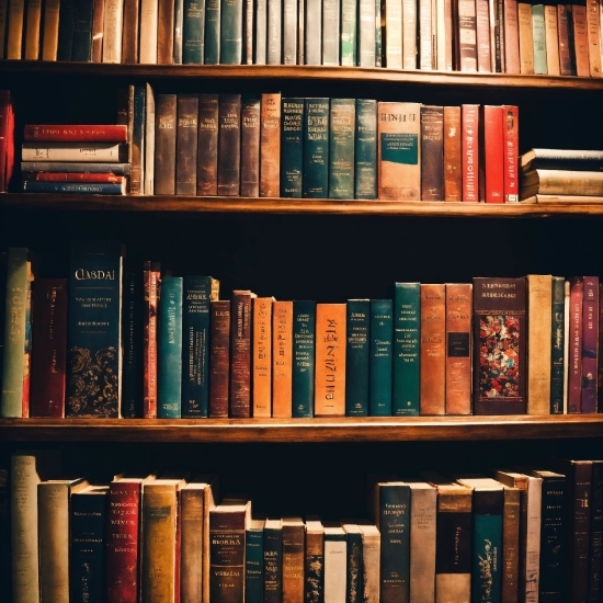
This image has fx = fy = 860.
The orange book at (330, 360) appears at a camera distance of 1.365 m.
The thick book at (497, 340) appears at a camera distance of 1.373 m.
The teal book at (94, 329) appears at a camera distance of 1.340 m.
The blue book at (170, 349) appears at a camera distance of 1.351 m.
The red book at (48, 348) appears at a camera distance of 1.340 m.
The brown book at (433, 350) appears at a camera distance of 1.371 m.
